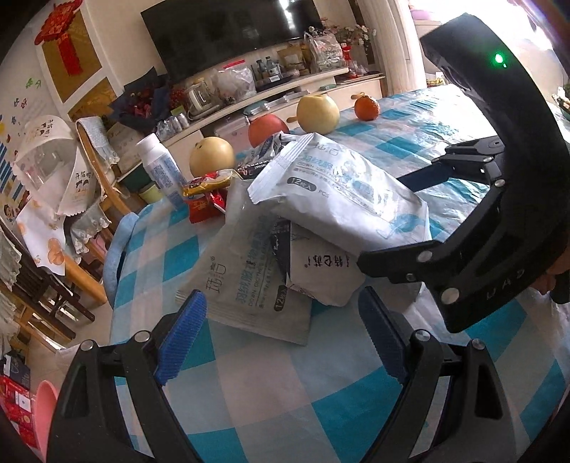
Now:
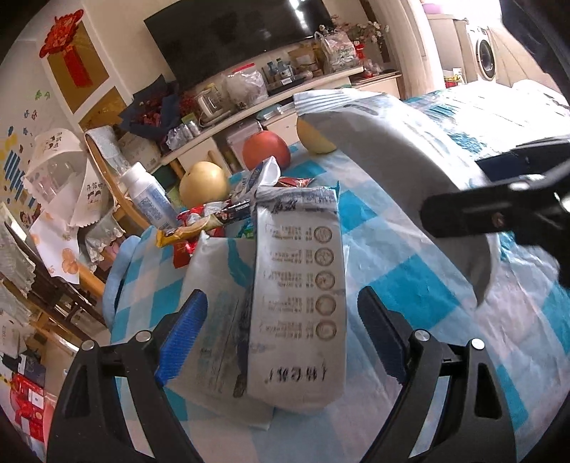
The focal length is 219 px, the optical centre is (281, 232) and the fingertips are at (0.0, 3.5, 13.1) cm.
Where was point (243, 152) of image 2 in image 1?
[248, 132]
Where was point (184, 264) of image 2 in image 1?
[202, 219]
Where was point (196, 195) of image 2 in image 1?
[208, 165]
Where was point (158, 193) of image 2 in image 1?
[171, 162]
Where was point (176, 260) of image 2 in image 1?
[193, 216]
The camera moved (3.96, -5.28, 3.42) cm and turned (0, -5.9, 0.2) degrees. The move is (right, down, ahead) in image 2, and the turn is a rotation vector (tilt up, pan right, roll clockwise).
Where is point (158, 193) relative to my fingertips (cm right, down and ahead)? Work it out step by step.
Same point in image 1: (171, 162)
Lens distortion: significant, but it mostly cancels in the depth
With the camera's turn undone = (171, 162) rotated by (0, 5.9, -0.2) degrees = (198, 165)
Disparity in x = 198 - 158 = 40 px
Pixels from centre = 198 - 281 = -83 px
Depth = (focal length * move right - pixels from centre * move ahead) / disparity = (219 * 3.96 - (-83) * 3.42) / 40 = (867.24 - (-283.86)) / 40 = 1151.1 / 40 = 28.8 cm
Right of the camera ~ -18.4 cm
Down from the camera ~ -5.9 cm
From the fingertips = (right, down, depth) - fingertips = (-18.4, -5.9, 28.8) - (0.0, 3.5, 13.1) = (-18.4, -9.4, 15.7) cm
Between the fingers? no
